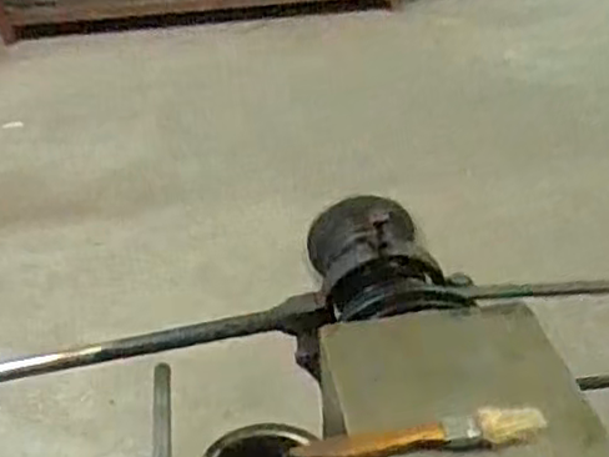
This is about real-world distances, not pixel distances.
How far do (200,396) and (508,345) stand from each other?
1565 mm

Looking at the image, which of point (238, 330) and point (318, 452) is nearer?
point (318, 452)

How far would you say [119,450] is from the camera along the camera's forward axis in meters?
2.00

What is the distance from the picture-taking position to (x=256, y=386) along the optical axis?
6.651 feet

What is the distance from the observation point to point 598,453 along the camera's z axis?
48.6 cm

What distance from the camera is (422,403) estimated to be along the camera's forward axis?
0.58 meters

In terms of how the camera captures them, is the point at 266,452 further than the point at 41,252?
No

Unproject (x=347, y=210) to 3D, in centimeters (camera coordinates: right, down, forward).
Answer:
(4.3, -1.8, 83.6)

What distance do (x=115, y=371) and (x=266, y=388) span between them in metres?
0.37

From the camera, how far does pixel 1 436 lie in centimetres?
202.2

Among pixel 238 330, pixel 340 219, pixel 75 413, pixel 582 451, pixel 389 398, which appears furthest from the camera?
pixel 75 413

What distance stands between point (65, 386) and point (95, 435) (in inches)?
5.64

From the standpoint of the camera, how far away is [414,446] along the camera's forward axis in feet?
1.64

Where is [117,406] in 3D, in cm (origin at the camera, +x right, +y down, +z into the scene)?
(-45.6, 43.5, 203.3)

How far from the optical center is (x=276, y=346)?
2.01m

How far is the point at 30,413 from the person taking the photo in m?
2.04

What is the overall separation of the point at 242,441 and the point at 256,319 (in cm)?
16.1

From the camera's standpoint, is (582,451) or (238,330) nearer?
(582,451)

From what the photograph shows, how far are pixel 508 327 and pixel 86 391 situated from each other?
5.412 feet

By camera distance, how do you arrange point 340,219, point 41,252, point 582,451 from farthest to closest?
1. point 41,252
2. point 340,219
3. point 582,451

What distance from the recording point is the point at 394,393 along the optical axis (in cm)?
58.8

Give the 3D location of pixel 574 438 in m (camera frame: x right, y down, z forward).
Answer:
(0.163, 0.127, 0.503)

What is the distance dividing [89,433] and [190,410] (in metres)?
0.25
